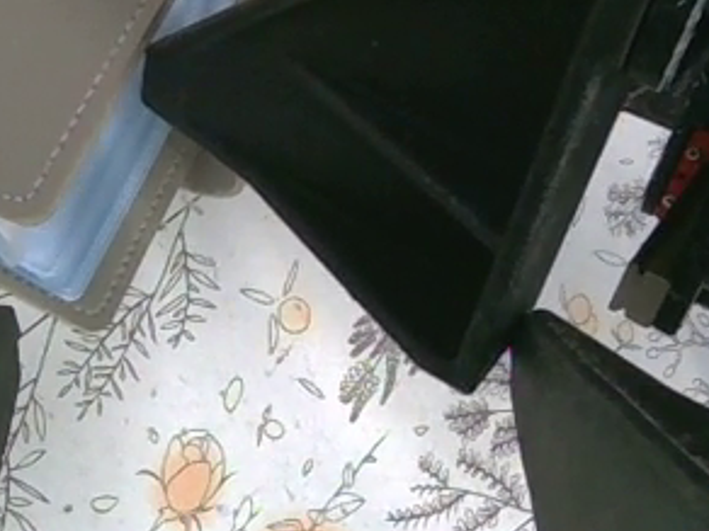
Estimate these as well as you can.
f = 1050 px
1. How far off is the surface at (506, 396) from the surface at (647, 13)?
20.1 cm.
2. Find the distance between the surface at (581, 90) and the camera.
11.6 cm.
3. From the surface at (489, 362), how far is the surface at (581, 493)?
3.0 cm.
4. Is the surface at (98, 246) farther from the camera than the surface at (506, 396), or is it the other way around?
The surface at (506, 396).
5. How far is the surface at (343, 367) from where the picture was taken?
27.0 cm.
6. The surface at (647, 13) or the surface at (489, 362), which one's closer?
The surface at (647, 13).
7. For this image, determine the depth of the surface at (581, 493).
11.8 cm.
